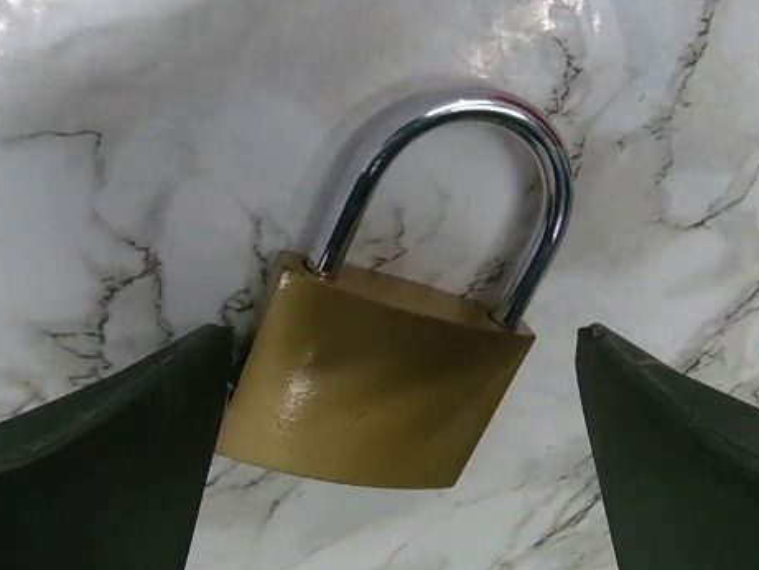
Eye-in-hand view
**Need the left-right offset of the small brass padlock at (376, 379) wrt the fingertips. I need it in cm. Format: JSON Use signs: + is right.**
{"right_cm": -0.6}

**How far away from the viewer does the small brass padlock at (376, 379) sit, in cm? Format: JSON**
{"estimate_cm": 14.7}

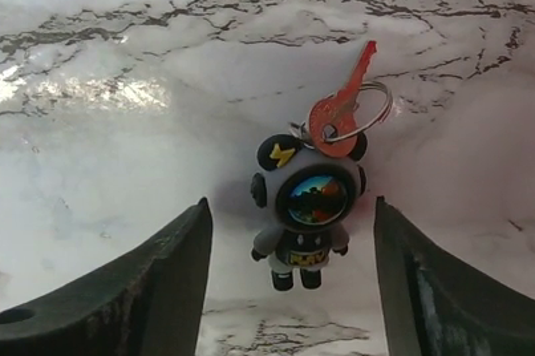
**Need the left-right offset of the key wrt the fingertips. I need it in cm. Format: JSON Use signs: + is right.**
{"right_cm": 1.1}

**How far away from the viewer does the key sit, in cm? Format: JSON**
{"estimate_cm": 12.9}

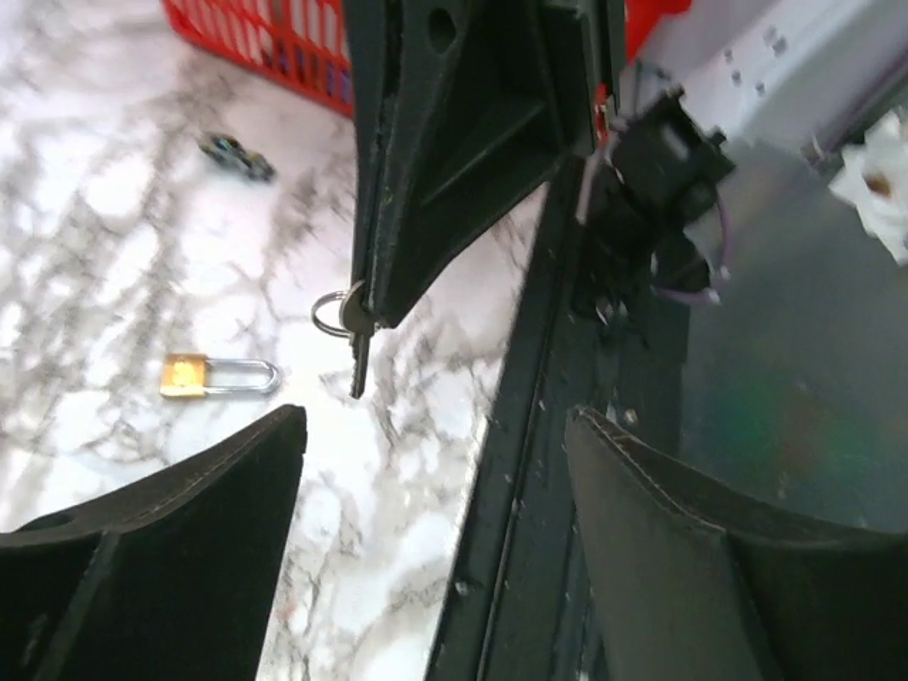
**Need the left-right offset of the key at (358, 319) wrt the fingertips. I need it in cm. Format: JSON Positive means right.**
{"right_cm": -2.4}

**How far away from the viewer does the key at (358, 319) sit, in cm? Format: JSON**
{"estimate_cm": 16.8}

